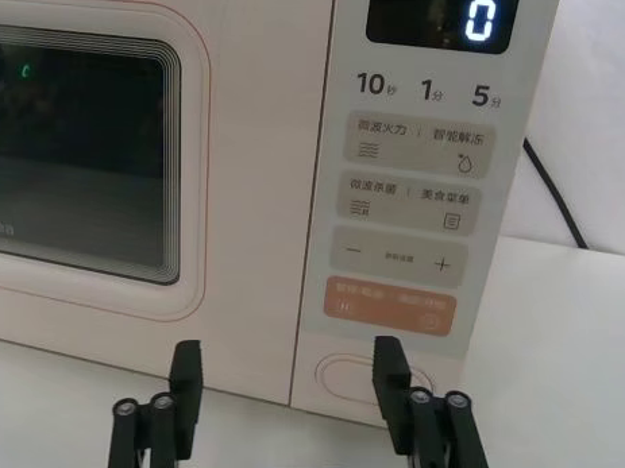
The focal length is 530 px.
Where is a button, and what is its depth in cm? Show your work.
Position in the image: (417, 259)
Edge pixels: (333, 246), (463, 266)
Apparent span = √((463 - 333)² + (266 - 246)²) = 132 px
Actual span ≈ 5.8 cm
Depth = focal length · actual span / apparent span = 530 · 5.8 / 132 = 23.3 cm
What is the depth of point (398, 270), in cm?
24.0
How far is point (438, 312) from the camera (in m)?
0.244
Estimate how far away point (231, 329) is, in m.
0.275
